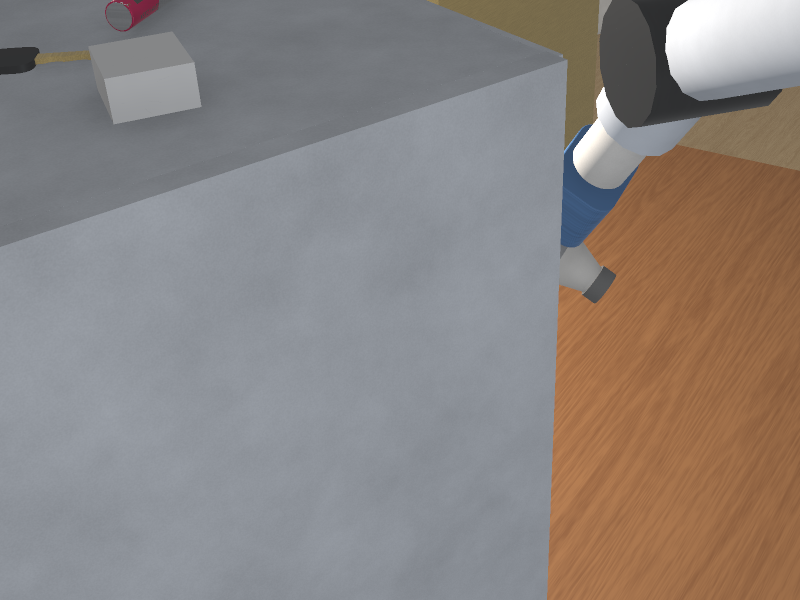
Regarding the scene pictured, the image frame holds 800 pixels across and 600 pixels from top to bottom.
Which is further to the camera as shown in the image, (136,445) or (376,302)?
(376,302)

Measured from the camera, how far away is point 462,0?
2441 millimetres

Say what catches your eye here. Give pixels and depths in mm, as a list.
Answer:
- block (145, 77): 397 mm

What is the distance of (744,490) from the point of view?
1137 millimetres

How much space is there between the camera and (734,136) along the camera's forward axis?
3.803 metres

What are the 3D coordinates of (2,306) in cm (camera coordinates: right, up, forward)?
(-12.5, -0.2, 33.6)

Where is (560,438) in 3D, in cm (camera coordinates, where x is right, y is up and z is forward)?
(18.3, -15.8, 122.1)

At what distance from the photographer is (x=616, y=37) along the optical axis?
0.693 metres

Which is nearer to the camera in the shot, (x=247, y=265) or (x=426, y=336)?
(x=247, y=265)

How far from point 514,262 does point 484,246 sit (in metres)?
0.022

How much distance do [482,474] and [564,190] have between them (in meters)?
0.320

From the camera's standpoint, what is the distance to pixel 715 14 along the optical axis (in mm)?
567

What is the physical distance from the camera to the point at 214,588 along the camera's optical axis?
0.447 m

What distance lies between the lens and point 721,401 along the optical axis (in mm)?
1261

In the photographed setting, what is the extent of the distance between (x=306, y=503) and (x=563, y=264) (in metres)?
0.462

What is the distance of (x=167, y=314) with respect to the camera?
373 mm

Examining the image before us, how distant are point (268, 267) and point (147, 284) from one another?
47mm

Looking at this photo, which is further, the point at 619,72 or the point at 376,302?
the point at 619,72
